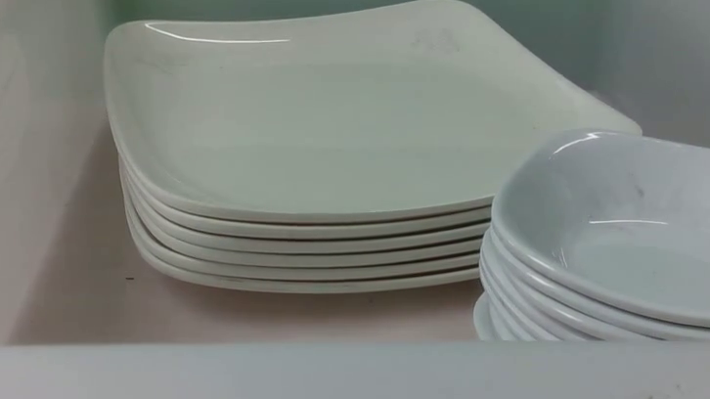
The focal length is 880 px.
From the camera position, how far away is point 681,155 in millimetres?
345

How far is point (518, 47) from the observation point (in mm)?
516

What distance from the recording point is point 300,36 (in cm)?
55.3

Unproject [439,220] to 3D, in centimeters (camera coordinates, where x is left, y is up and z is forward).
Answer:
(-3.5, -0.9, 36.6)

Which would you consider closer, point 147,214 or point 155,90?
point 147,214

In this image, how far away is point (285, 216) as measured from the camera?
0.351 metres

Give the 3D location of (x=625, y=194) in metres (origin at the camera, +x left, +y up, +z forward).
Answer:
(-0.104, 0.002, 0.343)

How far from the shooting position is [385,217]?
360mm

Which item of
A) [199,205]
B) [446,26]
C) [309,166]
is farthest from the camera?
[446,26]

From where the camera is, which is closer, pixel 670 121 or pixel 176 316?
pixel 176 316

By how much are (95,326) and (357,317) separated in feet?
0.386

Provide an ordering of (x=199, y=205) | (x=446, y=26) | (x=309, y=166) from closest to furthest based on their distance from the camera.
(x=199, y=205)
(x=309, y=166)
(x=446, y=26)

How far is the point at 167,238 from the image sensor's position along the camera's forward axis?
368mm

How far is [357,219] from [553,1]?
302mm

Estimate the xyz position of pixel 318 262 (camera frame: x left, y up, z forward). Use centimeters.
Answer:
(1.5, -2.6, 36.4)

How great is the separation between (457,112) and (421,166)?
0.065 m

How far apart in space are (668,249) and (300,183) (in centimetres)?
16.6

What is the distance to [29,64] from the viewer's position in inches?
16.07

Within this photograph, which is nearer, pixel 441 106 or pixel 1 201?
pixel 1 201

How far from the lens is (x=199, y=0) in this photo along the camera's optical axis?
0.584 m

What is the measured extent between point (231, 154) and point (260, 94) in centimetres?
7.2

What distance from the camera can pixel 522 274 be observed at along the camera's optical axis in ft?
0.929

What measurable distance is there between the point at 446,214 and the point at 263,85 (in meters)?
0.180
